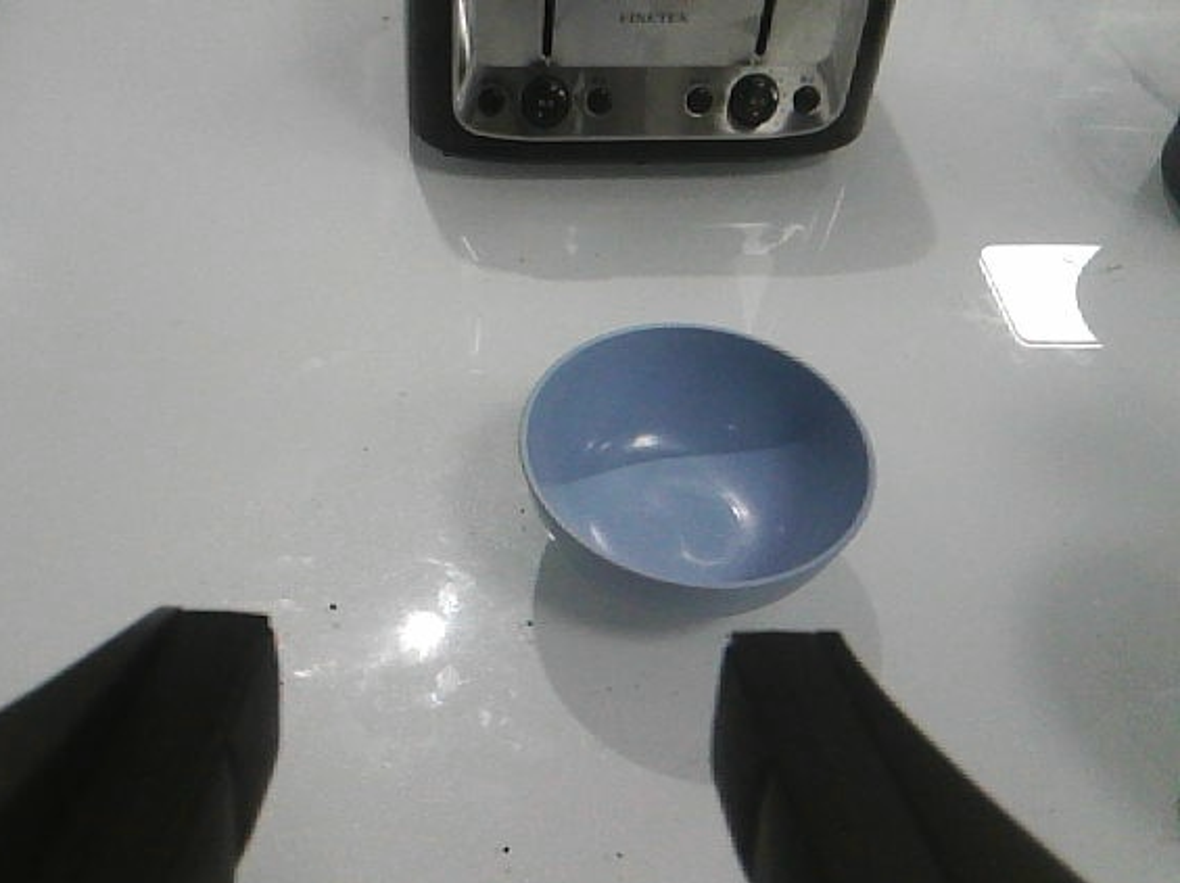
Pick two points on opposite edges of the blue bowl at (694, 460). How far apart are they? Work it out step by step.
True span ≈ 13.4 cm
Opposite edges: (523, 425), (869, 493)
Apparent span = sqrt((869 - 523)^2 + (493 - 425)^2) = 353 px
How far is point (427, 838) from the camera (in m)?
0.347
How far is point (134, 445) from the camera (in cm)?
46.0
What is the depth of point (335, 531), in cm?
43.1
